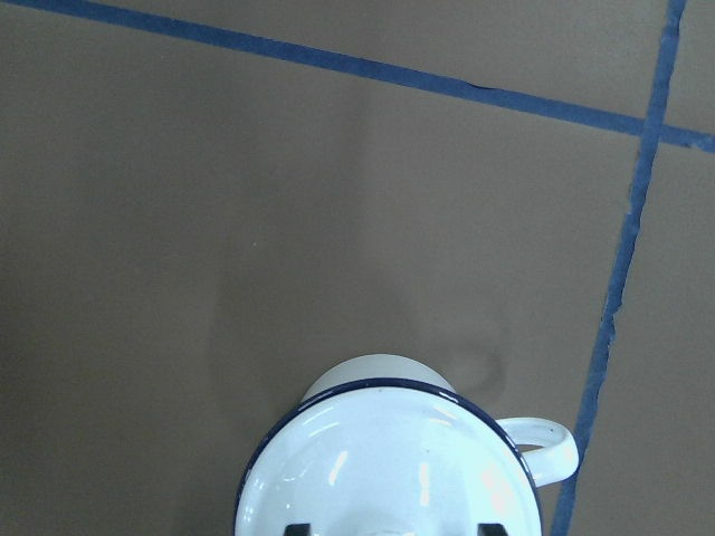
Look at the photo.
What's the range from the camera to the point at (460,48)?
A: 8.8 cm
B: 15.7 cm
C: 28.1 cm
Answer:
C
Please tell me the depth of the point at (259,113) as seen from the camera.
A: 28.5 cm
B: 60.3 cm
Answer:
A
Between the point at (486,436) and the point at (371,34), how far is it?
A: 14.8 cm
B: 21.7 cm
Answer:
B
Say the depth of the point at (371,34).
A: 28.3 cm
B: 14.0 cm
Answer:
A
